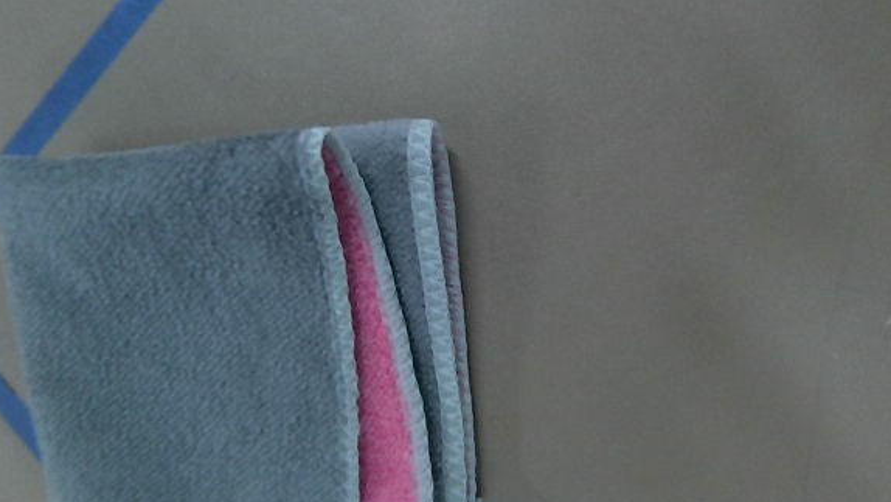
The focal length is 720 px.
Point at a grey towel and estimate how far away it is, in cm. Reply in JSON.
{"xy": [238, 306], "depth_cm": 20.1}
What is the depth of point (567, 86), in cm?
19.8
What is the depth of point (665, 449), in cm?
20.3
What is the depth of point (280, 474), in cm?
20.6
